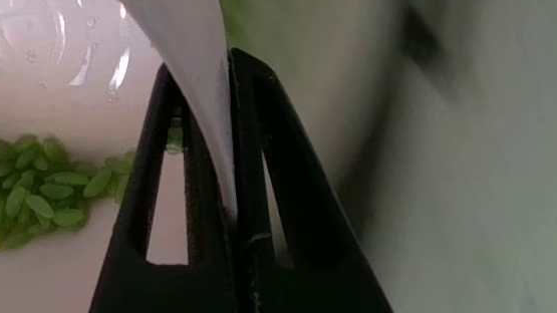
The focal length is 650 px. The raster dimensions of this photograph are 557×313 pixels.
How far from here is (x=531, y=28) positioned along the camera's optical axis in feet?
1.117

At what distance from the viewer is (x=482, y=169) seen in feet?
1.156

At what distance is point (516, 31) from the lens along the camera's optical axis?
13.43 inches

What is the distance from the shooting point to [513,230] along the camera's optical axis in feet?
1.165

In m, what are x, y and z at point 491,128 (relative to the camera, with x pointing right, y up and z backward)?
(0.104, 0.015, -0.349)

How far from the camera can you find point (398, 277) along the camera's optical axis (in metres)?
0.364

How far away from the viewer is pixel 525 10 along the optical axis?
0.339 m

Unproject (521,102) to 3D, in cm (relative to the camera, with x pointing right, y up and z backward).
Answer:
(11.7, 2.8, -34.6)

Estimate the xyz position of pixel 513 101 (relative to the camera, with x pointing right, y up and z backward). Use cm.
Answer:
(11.4, 2.8, -34.6)

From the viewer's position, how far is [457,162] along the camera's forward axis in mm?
353

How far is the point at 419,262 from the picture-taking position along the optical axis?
0.362m

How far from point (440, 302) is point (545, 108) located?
0.111 metres

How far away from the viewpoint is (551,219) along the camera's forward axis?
1.159ft
